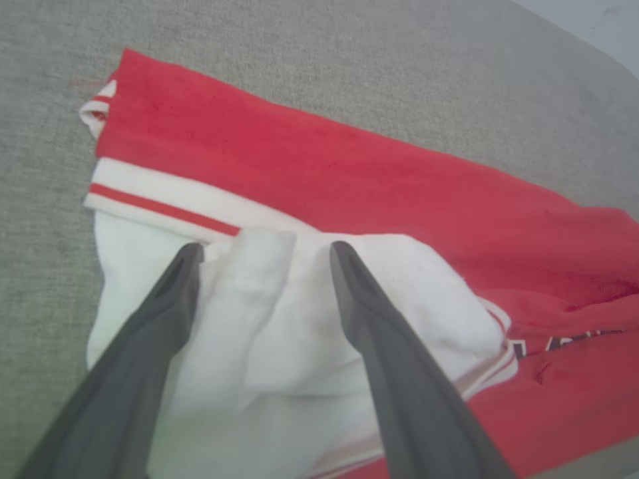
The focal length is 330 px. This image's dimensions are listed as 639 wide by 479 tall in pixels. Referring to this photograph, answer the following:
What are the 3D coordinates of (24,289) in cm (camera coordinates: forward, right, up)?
(9.1, -9.2, -1.6)

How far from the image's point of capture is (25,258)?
0.093m

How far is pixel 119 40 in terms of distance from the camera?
0.130m

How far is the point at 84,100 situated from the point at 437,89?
20.2 cm

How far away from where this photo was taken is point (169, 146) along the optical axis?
4.92 inches

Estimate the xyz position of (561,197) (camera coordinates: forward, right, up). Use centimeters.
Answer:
(21.5, 14.8, 2.6)

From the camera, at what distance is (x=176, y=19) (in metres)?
0.149

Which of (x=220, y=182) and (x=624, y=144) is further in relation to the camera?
(x=624, y=144)

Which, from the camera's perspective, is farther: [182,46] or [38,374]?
[182,46]

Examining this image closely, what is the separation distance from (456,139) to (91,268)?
204 millimetres

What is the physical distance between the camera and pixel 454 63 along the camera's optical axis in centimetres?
24.0

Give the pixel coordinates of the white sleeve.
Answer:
(267, 320)

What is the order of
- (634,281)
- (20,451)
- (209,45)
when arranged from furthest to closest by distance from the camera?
(634,281) > (209,45) > (20,451)

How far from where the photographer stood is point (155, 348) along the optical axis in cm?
6.6

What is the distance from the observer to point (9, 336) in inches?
3.40

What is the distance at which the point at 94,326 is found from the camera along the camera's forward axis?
9.8 centimetres

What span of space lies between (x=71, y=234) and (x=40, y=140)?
3.8cm

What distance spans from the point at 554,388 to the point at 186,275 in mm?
186
